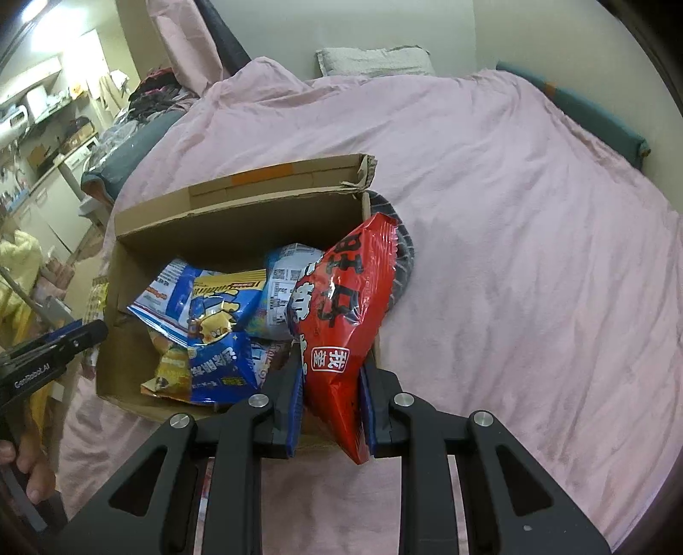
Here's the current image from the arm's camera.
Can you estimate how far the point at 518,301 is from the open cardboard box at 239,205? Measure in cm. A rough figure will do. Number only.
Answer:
31
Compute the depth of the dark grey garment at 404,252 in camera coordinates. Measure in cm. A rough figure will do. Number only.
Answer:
28
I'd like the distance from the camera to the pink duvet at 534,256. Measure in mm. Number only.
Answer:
273
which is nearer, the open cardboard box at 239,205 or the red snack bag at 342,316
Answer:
red snack bag
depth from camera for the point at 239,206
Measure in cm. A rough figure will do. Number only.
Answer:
20
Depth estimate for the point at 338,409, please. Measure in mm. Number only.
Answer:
88
